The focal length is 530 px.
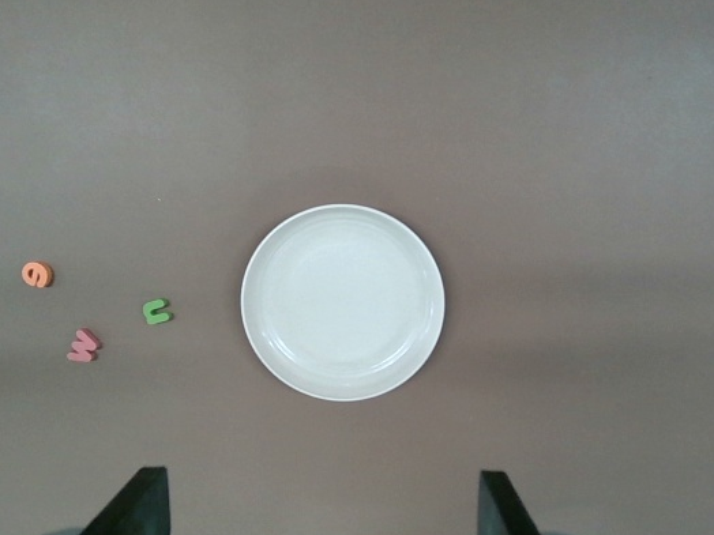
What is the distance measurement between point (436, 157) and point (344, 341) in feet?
0.669

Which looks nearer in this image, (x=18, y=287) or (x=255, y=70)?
(x=255, y=70)

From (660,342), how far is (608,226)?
0.445 ft

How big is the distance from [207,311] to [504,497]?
0.456m

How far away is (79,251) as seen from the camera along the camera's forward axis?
0.533 meters

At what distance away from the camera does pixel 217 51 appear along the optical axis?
19.52 inches

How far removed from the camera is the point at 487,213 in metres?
0.516

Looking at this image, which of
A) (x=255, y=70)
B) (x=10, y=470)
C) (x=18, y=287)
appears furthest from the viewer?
(x=10, y=470)

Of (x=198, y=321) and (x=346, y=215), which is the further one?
(x=198, y=321)

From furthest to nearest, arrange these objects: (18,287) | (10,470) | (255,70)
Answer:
(10,470)
(18,287)
(255,70)

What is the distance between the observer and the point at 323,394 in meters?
0.534

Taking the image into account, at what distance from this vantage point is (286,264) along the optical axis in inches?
20.61

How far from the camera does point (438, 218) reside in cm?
51.8

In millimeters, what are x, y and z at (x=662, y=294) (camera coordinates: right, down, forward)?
(309, 28, 525)

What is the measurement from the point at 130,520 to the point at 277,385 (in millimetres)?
438

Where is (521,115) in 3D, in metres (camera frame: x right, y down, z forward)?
(0.154, -0.143, 0.499)

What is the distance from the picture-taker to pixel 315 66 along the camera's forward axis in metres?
0.496

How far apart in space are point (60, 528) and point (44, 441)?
0.111 meters

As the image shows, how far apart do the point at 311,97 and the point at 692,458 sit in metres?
0.551

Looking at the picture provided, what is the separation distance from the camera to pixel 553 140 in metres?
0.502

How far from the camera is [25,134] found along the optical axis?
0.514 m

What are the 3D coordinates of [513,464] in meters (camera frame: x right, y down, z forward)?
(0.170, 0.216, 0.563)
